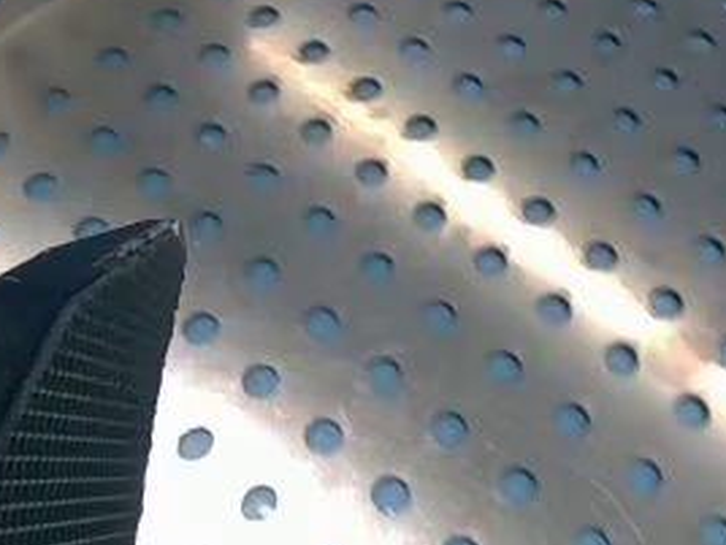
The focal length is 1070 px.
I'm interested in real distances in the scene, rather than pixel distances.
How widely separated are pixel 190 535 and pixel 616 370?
88 mm

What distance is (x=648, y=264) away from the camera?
9.06 inches

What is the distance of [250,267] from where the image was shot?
0.757ft

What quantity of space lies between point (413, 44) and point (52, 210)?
0.306 ft

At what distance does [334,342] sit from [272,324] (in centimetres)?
1.3

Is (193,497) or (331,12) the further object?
(331,12)

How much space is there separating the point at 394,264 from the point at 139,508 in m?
0.14

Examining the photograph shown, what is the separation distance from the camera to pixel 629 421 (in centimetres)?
21.3

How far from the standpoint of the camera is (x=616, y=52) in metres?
0.26

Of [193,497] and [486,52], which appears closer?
[193,497]

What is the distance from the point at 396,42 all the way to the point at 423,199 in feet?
0.15

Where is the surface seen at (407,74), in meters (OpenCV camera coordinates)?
(0.011, -0.048, 0.255)

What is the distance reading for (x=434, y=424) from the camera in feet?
0.70

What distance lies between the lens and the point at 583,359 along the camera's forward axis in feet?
0.72

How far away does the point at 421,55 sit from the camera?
0.851ft

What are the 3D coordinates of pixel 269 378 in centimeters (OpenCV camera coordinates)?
(-1.8, 2.0, 21.9)

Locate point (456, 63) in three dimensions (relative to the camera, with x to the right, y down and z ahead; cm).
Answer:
(2.3, -5.1, 25.7)

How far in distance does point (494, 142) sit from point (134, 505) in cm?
17.0

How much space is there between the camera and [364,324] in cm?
22.4

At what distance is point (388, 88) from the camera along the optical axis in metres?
0.25
